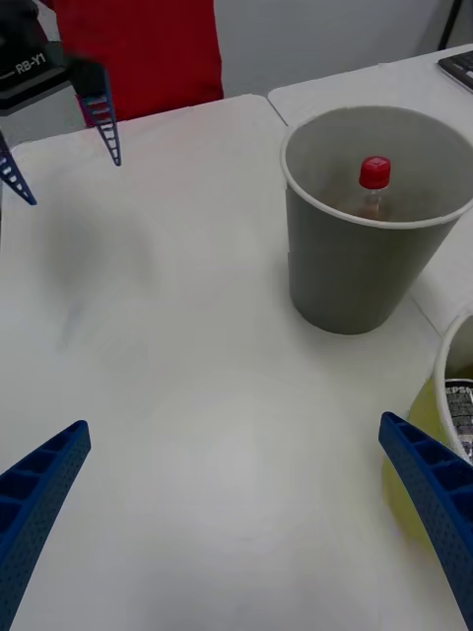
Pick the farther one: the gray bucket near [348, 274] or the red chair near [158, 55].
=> the red chair
